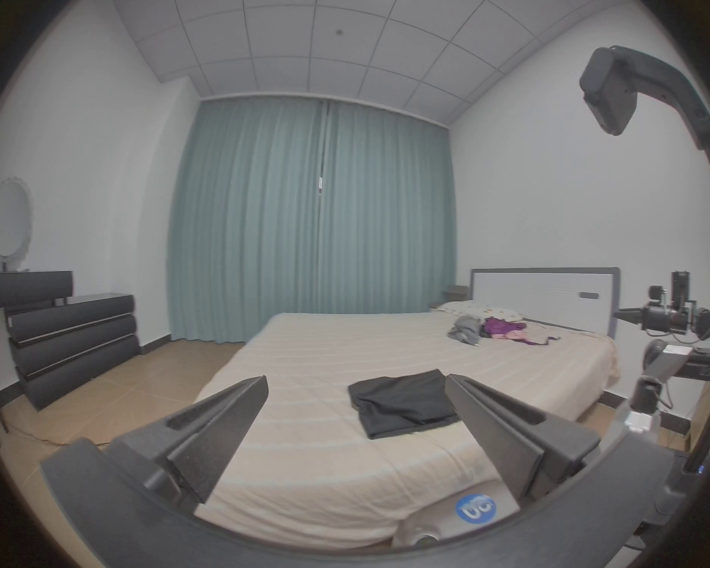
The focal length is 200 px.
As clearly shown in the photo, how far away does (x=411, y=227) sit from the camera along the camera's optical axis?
213.3 cm

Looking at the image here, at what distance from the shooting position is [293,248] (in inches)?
73.62

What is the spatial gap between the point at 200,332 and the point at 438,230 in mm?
2897

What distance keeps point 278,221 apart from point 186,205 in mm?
1069

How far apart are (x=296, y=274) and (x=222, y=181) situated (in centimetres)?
128.0

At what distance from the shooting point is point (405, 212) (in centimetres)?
211.0

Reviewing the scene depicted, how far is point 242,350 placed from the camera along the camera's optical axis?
75.5 centimetres

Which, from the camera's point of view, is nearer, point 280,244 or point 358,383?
point 358,383

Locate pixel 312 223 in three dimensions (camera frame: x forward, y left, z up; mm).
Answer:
(1894, 423, 600)

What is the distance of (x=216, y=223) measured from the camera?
5.577ft

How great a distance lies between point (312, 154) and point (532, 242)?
226.3cm

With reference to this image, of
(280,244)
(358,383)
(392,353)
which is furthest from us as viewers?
(280,244)

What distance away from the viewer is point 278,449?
0.292 m

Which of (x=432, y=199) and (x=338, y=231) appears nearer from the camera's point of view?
(x=338, y=231)

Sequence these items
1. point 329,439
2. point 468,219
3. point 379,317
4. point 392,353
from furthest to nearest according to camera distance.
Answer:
point 468,219 → point 379,317 → point 392,353 → point 329,439

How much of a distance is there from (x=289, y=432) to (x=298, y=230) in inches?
70.51

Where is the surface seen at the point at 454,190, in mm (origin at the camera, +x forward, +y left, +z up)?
(2249, -1288, 1210)

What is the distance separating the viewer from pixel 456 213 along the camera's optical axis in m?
2.254

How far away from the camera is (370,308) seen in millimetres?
2082

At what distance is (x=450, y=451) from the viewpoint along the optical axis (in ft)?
0.970

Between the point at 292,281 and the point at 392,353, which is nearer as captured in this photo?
the point at 392,353

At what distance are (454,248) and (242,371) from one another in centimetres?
245.5

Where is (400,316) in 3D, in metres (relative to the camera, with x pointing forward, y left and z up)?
(1.686, -0.400, -0.282)
